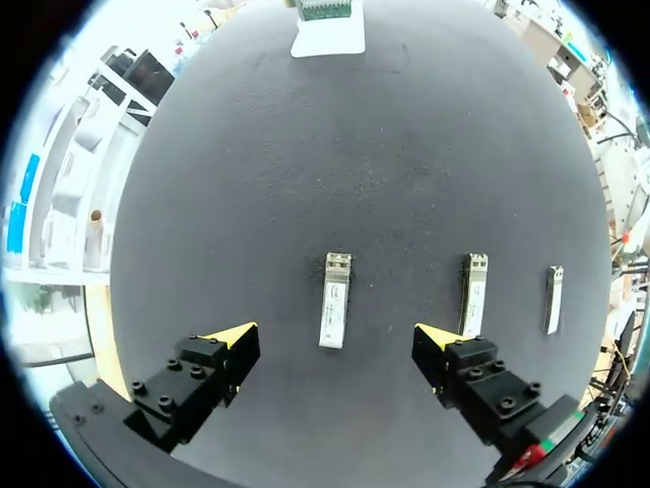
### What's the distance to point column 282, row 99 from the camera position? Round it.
Approximately 15 cm

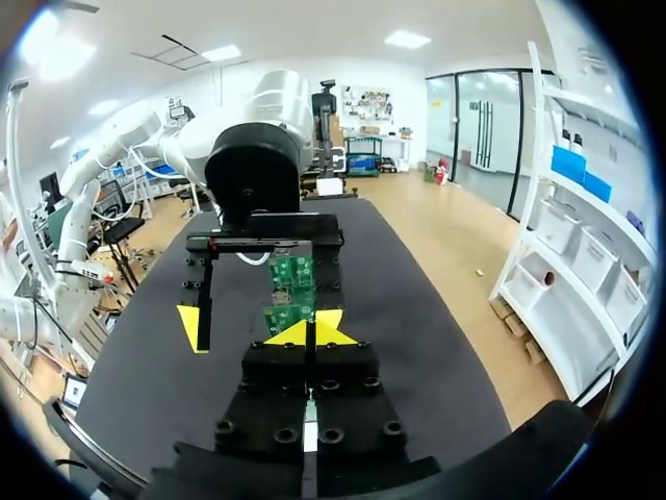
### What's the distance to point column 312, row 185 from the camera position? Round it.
Approximately 264 cm

